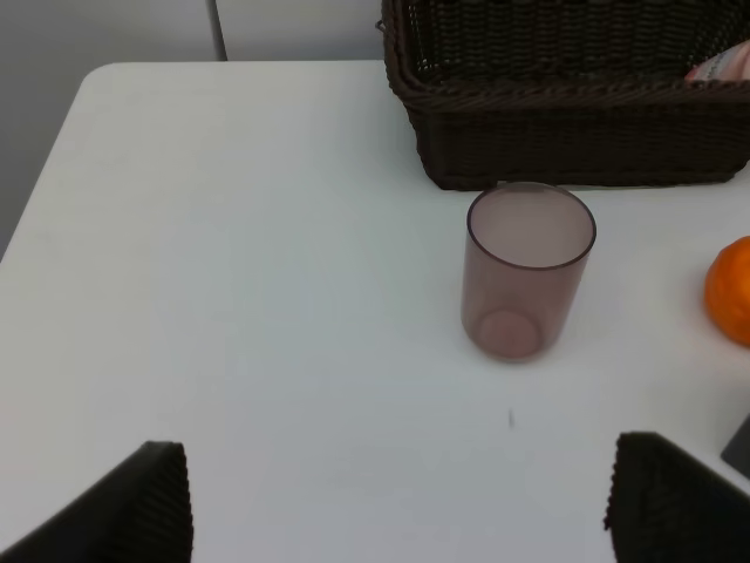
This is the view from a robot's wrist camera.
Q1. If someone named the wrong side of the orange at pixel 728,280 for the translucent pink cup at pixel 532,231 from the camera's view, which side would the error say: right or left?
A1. Right.

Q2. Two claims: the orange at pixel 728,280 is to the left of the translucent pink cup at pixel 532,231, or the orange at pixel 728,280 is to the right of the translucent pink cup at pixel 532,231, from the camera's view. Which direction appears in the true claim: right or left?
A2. Right.

